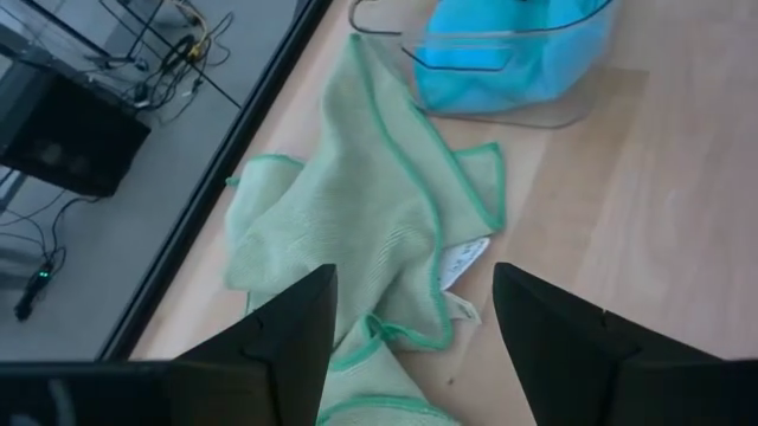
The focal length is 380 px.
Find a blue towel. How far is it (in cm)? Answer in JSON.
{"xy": [486, 75], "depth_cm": 28.3}
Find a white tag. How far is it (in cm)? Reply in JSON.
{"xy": [462, 255], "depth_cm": 26.6}
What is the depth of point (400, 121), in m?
0.338
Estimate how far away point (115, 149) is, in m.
2.059
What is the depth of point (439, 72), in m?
0.304
